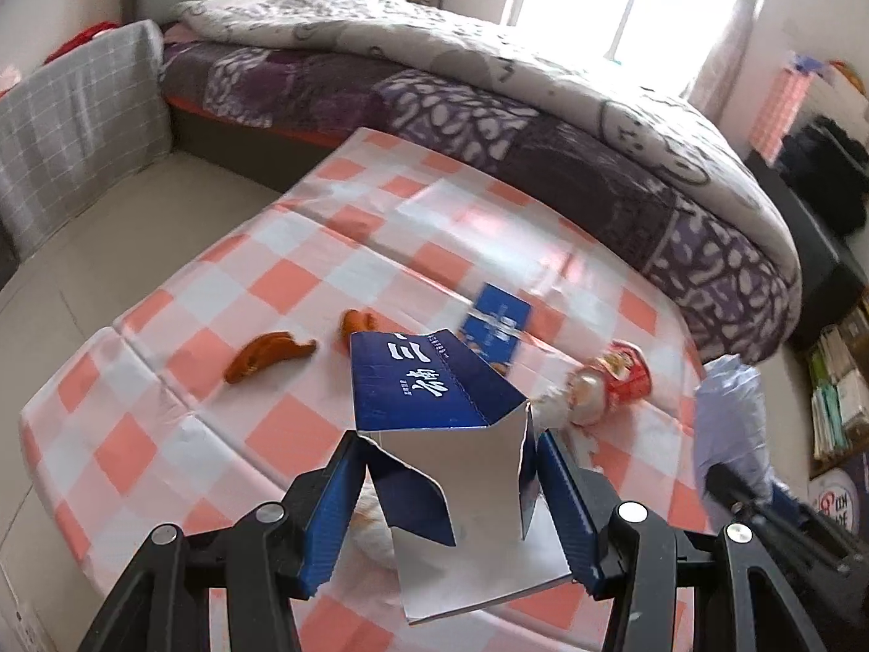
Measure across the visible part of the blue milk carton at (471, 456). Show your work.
True size ≈ 5.0 cm
Endpoints: (373, 481), (534, 441)
Apparent size = √((534 − 373)² + (481 − 441)²) = 166 px
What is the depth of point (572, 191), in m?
0.518
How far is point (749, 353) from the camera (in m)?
0.476
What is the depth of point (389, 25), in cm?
59.6
